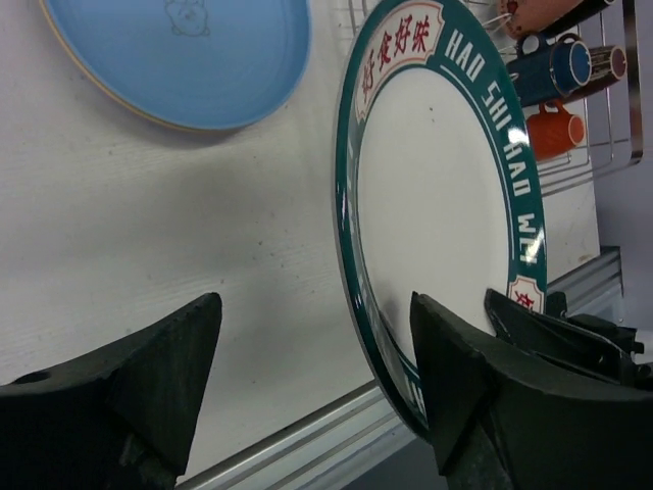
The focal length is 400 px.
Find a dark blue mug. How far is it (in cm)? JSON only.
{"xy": [547, 74], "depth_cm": 46.0}
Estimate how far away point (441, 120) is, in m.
0.198
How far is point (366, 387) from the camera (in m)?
0.451
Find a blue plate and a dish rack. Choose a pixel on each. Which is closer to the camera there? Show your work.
Blue plate: at (189, 63), depth ~ 31.7 cm
Dish rack: at (610, 150), depth ~ 67.5 cm
Comparison: 31.7 < 67.5
Closer to the camera: blue plate
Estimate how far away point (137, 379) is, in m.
0.080
